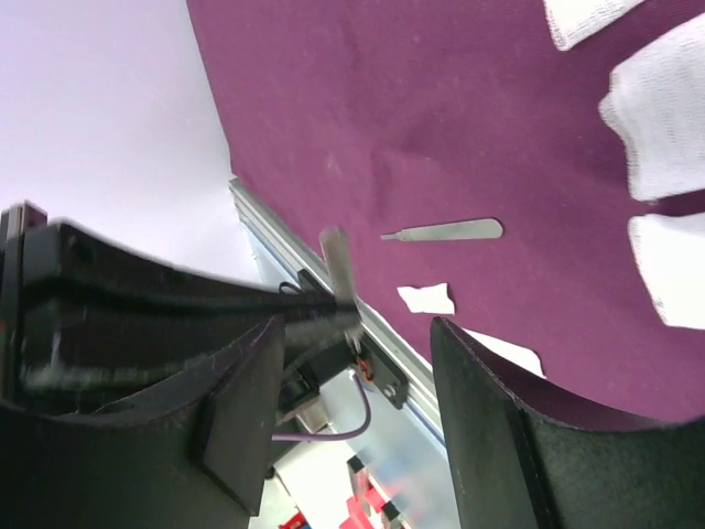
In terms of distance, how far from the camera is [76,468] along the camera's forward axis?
4.6cm

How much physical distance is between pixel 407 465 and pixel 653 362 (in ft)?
1.60

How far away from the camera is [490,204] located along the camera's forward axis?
21.6 centimetres

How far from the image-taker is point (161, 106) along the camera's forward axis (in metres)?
0.51

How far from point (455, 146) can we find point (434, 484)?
469 mm

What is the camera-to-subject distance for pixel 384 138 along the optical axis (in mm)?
262

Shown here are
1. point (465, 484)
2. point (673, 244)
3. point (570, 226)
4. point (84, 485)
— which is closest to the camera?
point (84, 485)

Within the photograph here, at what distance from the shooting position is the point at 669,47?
12.2 centimetres

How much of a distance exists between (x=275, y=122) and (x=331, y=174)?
84 mm

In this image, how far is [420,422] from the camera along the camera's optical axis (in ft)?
1.54

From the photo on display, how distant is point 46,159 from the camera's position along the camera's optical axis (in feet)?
1.55

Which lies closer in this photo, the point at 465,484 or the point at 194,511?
the point at 194,511

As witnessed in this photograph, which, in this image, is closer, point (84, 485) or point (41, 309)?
point (84, 485)

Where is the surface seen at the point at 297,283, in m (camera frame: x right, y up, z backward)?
(-0.085, -0.017, -0.583)

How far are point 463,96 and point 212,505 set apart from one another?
18.5 centimetres

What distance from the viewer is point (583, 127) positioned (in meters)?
0.16

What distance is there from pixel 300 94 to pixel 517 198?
196 mm

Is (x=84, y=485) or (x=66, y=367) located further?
(x=66, y=367)

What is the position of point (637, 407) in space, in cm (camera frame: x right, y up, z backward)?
(13.1, -6.4, -20.3)

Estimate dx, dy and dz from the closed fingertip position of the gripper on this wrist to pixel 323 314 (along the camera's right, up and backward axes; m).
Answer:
(-0.015, 0.000, -0.035)

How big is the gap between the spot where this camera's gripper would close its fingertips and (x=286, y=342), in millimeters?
42

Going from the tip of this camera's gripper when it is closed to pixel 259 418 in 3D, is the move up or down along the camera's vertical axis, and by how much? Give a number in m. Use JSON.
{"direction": "down", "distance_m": 0.019}

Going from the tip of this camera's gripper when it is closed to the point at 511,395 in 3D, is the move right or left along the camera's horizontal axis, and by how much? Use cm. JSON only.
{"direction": "right", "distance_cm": 2.9}

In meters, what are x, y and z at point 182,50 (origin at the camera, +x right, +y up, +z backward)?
(-0.203, 0.251, -0.487)

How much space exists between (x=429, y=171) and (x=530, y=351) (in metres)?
0.12

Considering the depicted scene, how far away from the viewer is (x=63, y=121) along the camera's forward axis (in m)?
0.46

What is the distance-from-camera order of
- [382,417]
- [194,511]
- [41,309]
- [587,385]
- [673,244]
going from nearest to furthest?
[194,511]
[41,309]
[673,244]
[587,385]
[382,417]
